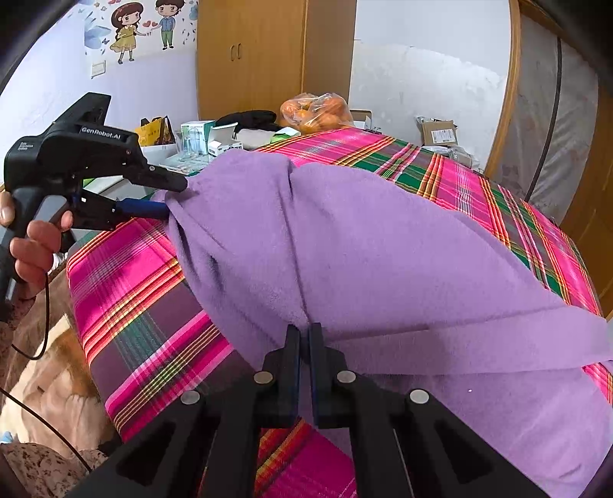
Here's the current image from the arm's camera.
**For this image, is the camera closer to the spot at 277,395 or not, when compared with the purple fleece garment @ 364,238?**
Yep

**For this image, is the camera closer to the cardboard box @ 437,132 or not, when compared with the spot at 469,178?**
Nope

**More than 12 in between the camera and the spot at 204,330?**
Nope

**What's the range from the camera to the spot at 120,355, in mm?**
It's roughly 119 mm from the lens.

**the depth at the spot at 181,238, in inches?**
About 7.2 in.

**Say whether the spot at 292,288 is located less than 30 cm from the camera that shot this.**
Yep

